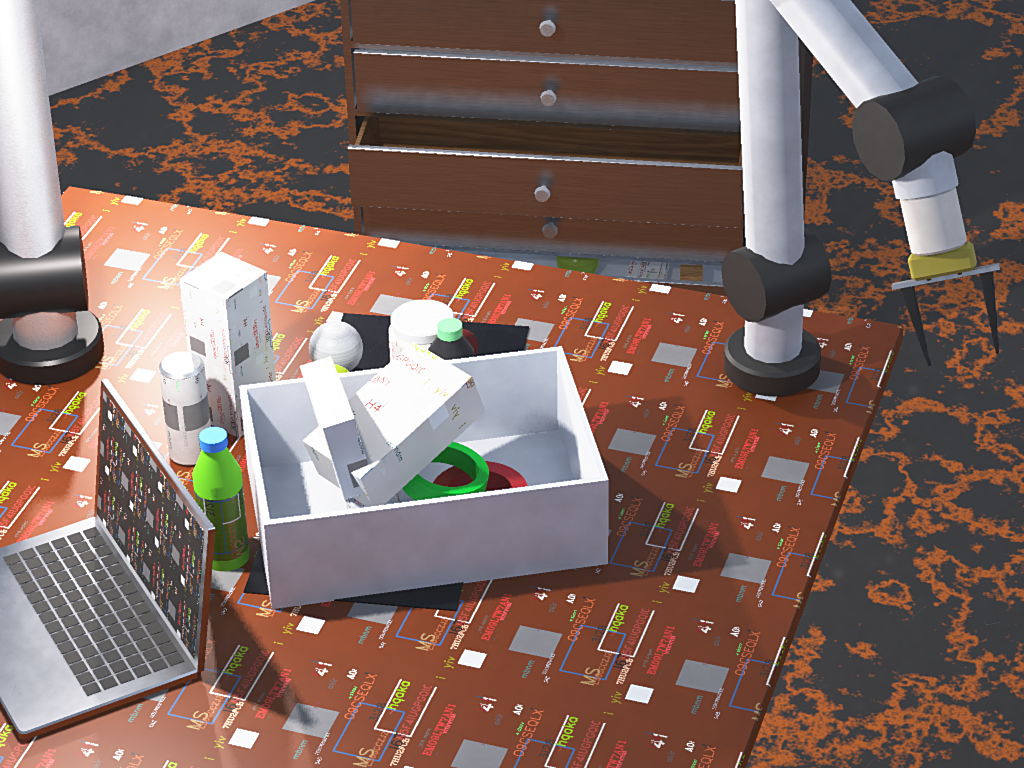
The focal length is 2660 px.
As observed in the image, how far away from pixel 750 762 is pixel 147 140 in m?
2.168

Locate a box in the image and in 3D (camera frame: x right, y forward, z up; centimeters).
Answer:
[403, 422], at (-12.0, 295.1, -4.3)

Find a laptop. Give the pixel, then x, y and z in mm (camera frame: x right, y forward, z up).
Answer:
(107, 590), at (-449, 2951, -229)

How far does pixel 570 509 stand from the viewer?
293.5 centimetres

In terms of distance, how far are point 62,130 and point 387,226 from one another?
39.73 inches

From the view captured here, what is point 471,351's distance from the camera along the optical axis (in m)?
3.164

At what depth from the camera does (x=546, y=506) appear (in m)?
2.926

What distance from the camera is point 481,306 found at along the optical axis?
3411 millimetres

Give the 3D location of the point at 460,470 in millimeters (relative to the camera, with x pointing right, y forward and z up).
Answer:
(-59, 3051, -99)

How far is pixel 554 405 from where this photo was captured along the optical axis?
3168 millimetres

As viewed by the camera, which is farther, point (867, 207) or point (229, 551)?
point (867, 207)

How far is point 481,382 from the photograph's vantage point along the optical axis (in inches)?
123.15

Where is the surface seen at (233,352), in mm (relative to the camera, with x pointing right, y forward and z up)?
(-327, 3123, 37)

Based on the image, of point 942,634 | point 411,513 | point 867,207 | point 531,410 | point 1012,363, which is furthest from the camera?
point 867,207

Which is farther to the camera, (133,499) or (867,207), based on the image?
(867,207)

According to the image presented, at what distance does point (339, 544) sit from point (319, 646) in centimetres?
11.3

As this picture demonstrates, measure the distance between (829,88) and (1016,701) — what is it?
1.906m

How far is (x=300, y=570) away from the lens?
291.4cm

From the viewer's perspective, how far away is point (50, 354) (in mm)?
3281
